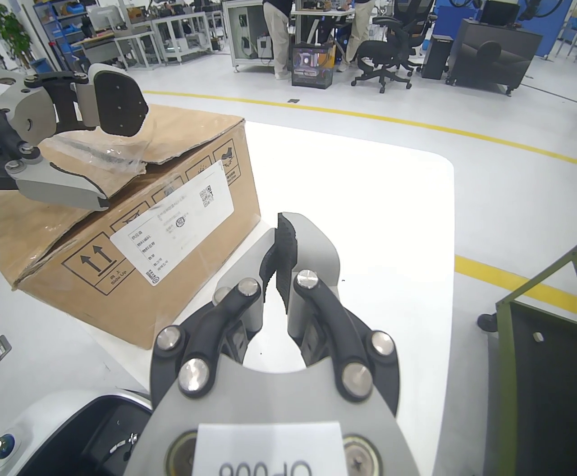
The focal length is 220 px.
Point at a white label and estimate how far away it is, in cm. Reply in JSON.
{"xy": [159, 238], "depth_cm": 20.4}
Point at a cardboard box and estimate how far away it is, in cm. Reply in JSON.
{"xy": [59, 255], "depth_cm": 13.8}
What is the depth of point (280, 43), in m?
2.588
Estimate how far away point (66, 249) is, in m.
0.141
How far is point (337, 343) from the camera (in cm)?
6.7
